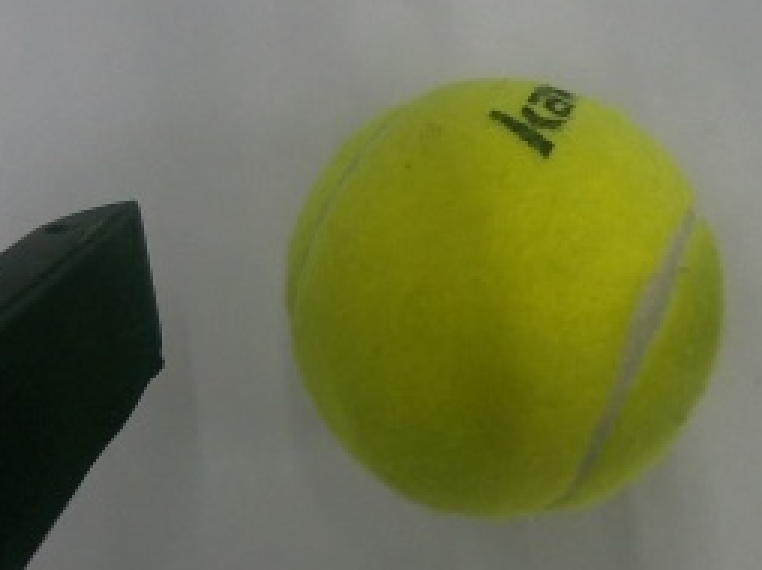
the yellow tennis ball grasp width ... 6.0 centimetres
